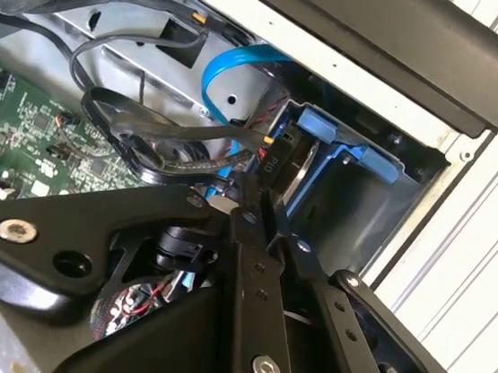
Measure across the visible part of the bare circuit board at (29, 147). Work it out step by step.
Physical size ≈ 8.4 cm
Opposite edges: (7, 183), (58, 104)
Apparent size = √((58 - 7)² + (183 - 104)²) = 94 px
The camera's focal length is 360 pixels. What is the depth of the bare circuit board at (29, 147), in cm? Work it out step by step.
Distance from the camera = focal length · physical size / apparent size = 360 · 8.4 / 94 = 32.2 cm
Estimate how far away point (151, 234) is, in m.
0.10
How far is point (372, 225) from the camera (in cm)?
17.8
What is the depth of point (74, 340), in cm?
6.7
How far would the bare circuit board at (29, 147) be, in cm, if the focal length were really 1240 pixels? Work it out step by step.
Distance from the camera = focal length · physical size / apparent size = 1240 · 8.4 / 94 = 110.8 cm
